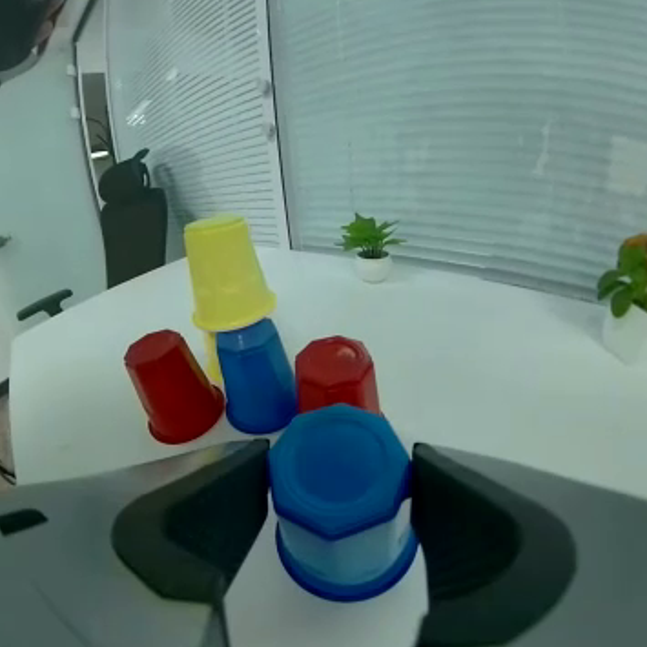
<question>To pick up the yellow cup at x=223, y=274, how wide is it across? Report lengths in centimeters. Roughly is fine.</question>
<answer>Around 5 centimeters across.</answer>
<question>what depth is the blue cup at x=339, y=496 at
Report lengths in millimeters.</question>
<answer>I'd estimate 75 millimeters.</answer>
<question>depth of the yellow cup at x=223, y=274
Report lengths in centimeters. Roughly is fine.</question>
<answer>19 centimeters from the camera.</answer>
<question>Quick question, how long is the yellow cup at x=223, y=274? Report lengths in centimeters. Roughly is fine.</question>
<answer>around 8 centimeters</answer>
